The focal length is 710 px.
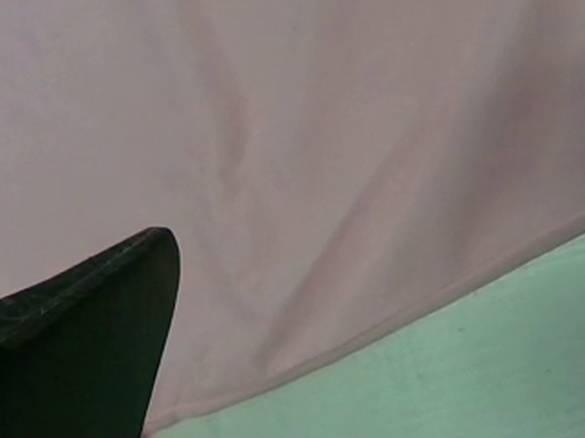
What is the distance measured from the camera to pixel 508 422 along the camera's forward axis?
25.4 centimetres

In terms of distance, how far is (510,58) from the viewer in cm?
25.5

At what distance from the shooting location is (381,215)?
284 millimetres

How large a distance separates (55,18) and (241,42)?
5.29 inches

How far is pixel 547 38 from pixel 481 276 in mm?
92

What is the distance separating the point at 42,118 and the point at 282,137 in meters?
0.162

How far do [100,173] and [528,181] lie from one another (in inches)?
8.76

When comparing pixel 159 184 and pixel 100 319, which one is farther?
pixel 159 184

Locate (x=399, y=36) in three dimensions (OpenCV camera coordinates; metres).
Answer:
(0.044, -0.074, 0.283)

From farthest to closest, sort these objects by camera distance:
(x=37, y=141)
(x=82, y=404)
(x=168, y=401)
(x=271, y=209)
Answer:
(x=37, y=141) > (x=168, y=401) > (x=271, y=209) > (x=82, y=404)

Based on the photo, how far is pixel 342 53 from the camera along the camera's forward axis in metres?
0.298

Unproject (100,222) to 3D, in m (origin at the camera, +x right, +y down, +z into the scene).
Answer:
(-0.096, 0.001, 0.375)

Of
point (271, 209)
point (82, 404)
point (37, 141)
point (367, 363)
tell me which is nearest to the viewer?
point (82, 404)

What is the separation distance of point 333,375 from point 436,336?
0.049 metres

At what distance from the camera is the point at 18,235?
0.411 metres

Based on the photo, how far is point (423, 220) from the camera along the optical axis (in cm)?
27.4

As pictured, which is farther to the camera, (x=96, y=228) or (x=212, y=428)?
(x=96, y=228)

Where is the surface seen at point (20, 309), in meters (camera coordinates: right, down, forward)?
(-0.038, 0.012, 0.107)

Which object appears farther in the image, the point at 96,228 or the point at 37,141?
the point at 37,141

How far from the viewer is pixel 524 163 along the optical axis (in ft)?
0.824

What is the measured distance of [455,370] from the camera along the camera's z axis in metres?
0.266

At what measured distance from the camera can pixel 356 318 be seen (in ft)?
0.949
